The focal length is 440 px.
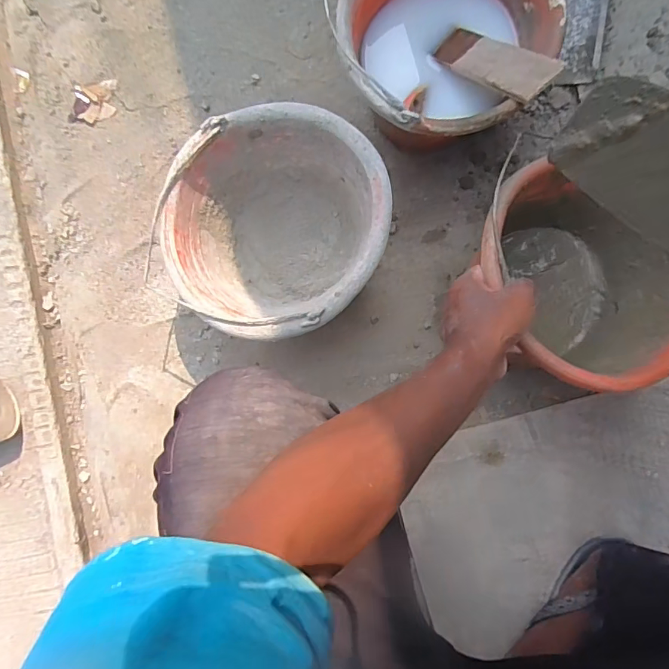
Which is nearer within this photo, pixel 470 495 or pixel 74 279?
pixel 470 495

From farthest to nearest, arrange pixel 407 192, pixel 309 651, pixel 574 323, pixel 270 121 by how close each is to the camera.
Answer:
1. pixel 407 192
2. pixel 574 323
3. pixel 270 121
4. pixel 309 651

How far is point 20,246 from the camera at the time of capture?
67.6 centimetres

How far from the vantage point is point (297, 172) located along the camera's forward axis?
0.58 meters

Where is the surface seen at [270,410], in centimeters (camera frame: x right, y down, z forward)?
(-4.3, 5.1, 29.7)

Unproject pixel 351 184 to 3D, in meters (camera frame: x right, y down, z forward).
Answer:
(0.020, -0.181, 0.534)

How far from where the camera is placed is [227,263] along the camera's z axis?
1.934 feet

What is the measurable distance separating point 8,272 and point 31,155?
0.19 metres

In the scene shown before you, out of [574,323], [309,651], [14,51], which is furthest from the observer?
[14,51]

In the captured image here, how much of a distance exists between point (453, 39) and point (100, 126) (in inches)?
20.85

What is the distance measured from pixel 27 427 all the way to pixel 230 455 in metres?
0.54

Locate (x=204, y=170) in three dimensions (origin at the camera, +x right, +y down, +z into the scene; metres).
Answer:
(-0.153, -0.193, 0.523)

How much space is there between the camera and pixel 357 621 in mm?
328

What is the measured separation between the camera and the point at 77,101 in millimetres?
685

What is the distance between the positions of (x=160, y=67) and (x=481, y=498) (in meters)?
0.78

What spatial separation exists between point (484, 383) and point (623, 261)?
0.32 metres

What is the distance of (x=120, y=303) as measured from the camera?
2.173 ft

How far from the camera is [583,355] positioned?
1.837 feet

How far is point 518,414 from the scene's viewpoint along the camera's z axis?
59.5 cm

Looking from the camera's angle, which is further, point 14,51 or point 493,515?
point 14,51

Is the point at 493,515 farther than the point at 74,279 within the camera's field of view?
No

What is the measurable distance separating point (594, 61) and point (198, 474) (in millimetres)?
689

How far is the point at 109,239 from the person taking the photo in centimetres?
67.6
